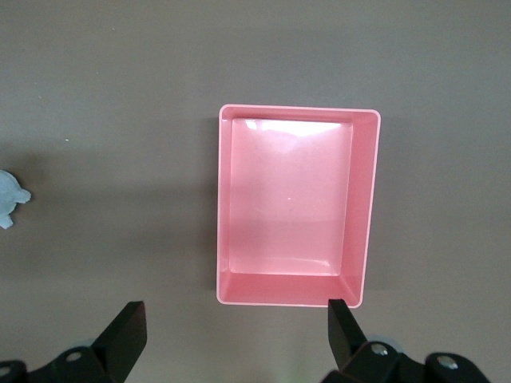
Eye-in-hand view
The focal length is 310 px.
- forward distance from the fingertips along the tool axis to the pink bin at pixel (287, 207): 16.4 inches.
- left or right from the fingertips to the pink bin: Right.
